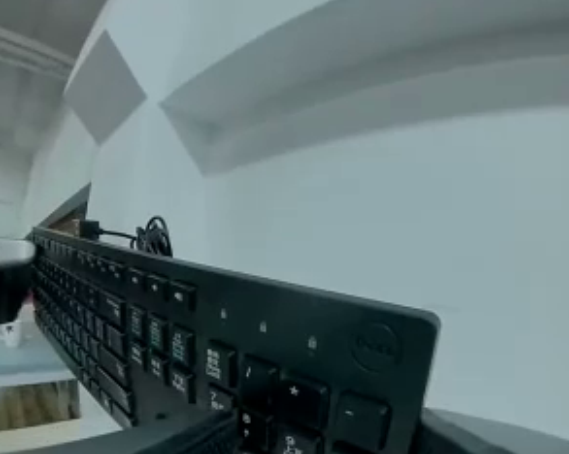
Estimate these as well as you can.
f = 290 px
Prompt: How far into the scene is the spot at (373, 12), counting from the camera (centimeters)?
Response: 38.9 cm

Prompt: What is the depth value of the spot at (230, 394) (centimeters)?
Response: 9.4 cm

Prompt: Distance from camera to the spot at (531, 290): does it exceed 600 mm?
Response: no

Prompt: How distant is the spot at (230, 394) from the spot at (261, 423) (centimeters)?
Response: 1.5 cm

